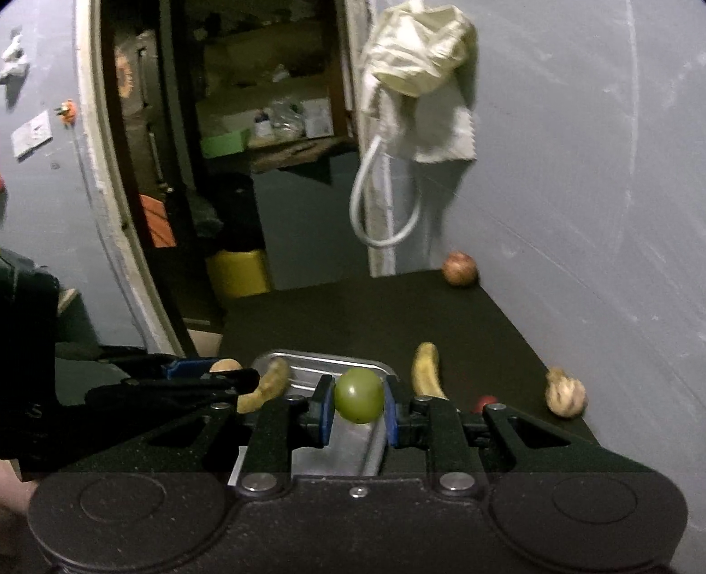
From the camera's point of view, is the round green fruit at x=358, y=395 more than 11 in away?
(A) Yes
(B) No
B
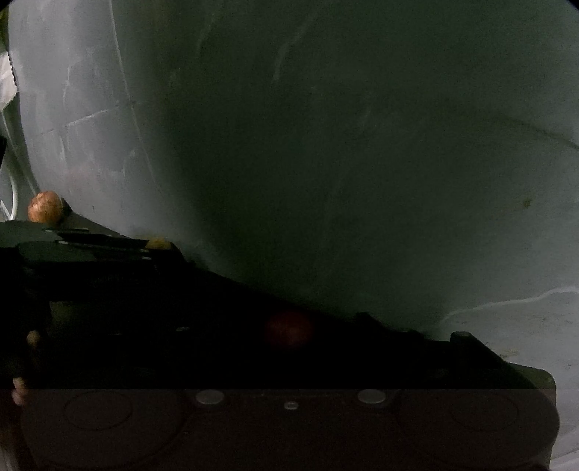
From the camera's point of view, is the round red fruit at x=288, y=327 more than 3 in away?
(A) No
(B) Yes
B
